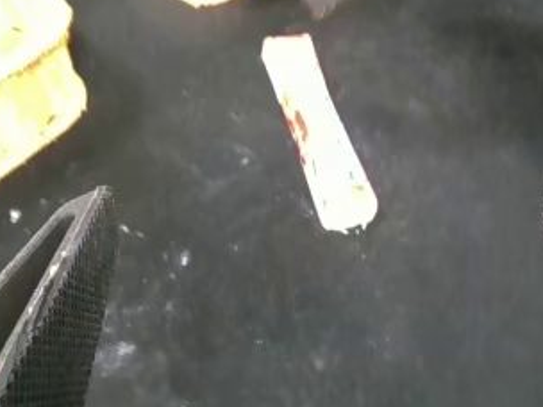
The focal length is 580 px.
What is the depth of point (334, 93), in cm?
36.5
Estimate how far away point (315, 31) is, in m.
0.389
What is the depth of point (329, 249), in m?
0.315
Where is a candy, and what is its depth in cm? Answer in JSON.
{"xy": [318, 131], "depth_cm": 32.7}
